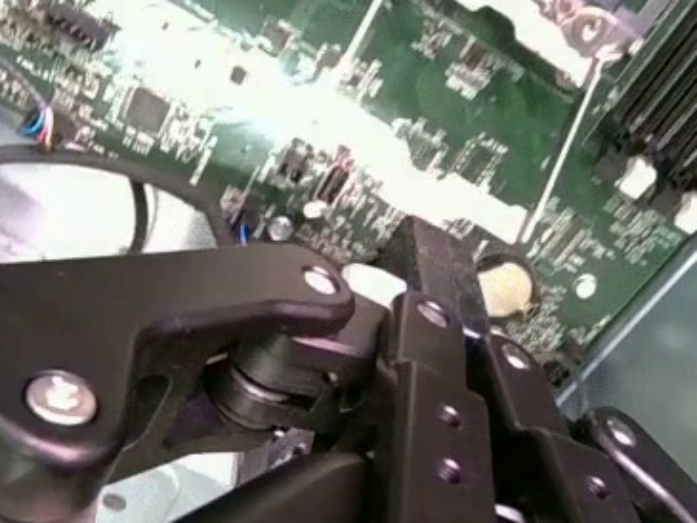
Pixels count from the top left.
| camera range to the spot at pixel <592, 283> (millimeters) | 246 |
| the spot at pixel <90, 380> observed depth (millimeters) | 78 |
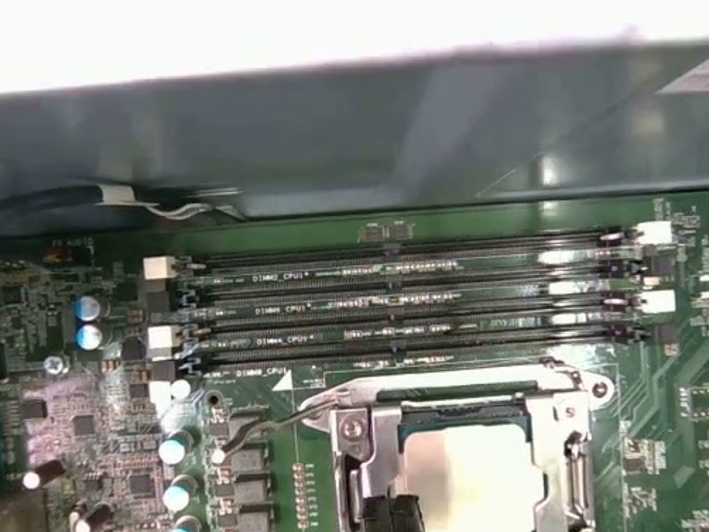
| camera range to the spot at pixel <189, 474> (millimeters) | 180 |
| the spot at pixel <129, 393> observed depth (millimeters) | 180 |
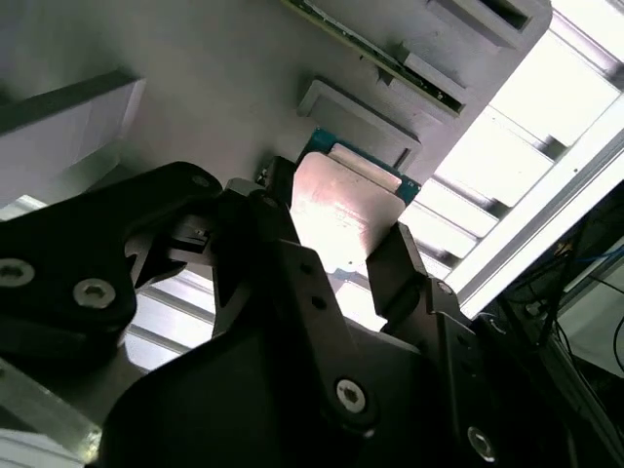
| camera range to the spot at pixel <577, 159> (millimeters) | 193 |
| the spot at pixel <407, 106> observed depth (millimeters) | 177 |
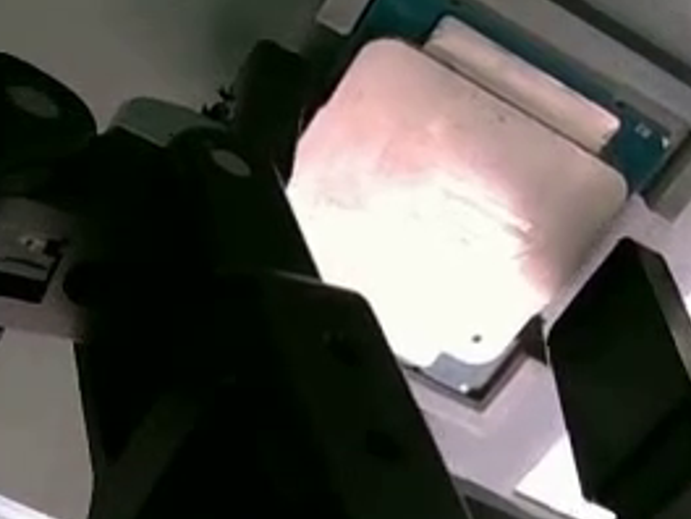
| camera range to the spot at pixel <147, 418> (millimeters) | 103 |
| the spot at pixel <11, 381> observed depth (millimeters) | 185 |
